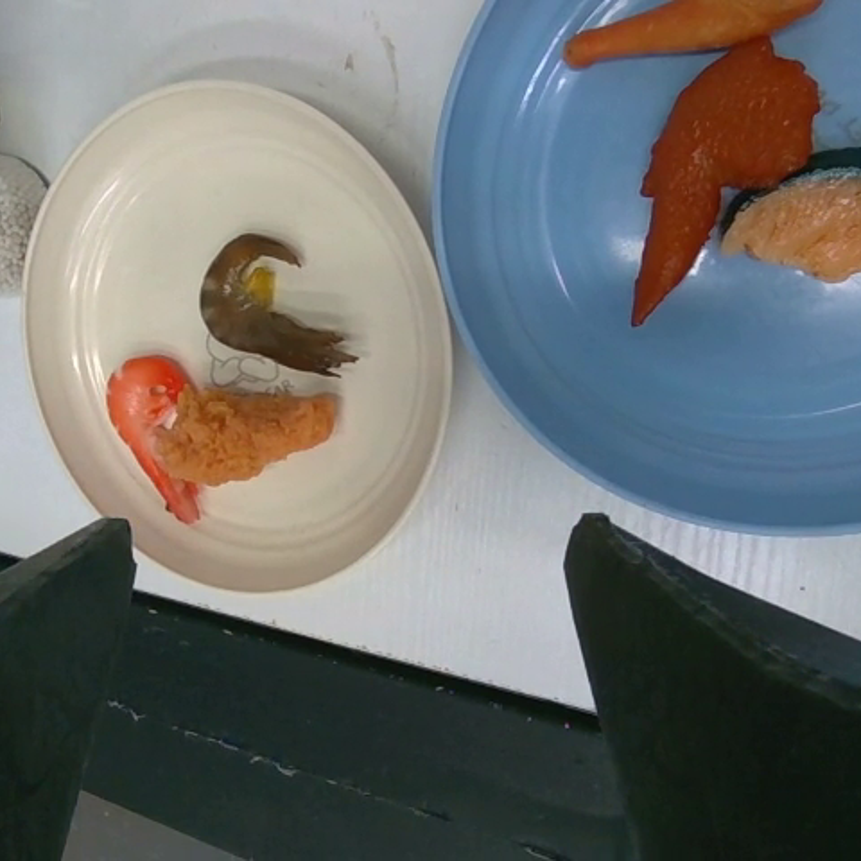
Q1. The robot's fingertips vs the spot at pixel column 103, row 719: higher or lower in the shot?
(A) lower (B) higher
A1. B

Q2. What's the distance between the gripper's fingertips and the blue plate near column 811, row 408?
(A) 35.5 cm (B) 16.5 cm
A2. B

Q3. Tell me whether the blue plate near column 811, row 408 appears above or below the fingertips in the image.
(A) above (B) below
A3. A

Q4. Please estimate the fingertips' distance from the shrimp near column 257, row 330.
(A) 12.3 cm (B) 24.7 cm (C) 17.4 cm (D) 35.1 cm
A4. C

